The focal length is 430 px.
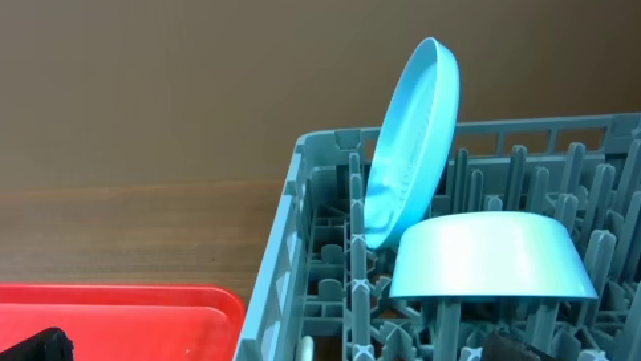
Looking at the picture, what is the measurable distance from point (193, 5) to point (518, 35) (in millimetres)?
408

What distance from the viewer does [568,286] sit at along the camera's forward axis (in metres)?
0.242

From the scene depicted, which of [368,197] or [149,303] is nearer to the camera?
[149,303]

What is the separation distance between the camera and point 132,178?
65.0cm

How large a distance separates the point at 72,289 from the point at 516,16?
0.586 m

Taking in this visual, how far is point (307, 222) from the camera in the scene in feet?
1.444

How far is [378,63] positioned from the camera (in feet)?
1.877

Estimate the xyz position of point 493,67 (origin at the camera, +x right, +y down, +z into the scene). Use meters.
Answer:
(0.216, -0.143, 0.573)

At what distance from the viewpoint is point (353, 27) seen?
555 mm

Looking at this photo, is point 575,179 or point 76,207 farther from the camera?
point 76,207

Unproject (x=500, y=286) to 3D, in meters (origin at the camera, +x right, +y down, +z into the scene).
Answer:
(0.094, 0.056, 0.235)

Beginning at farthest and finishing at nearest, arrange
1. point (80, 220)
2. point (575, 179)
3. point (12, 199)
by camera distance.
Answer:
point (12, 199)
point (80, 220)
point (575, 179)

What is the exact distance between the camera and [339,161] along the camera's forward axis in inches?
19.73

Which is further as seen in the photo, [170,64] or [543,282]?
[170,64]

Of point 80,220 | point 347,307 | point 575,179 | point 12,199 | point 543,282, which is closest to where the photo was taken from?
point 543,282

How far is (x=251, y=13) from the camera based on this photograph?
21.62 inches

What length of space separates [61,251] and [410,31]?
1.663 feet

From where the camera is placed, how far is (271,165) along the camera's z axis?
634mm

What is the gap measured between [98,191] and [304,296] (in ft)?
1.440

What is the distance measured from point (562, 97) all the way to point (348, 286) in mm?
405

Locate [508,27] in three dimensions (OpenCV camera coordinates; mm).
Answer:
(227, -186, 553)

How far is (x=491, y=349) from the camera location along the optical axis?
9.4 centimetres

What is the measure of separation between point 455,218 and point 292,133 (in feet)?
1.233
